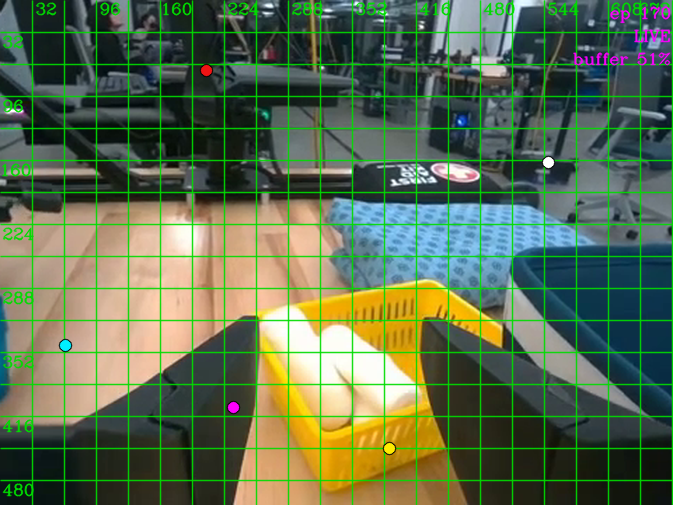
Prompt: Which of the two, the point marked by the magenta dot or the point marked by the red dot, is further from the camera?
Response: The point marked by the red dot

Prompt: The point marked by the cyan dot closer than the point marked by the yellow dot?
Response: Nope

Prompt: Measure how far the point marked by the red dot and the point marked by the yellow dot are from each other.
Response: ~508 millimeters

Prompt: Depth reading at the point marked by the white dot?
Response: ~3805 millimeters

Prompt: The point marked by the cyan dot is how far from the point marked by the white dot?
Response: ~4050 millimeters

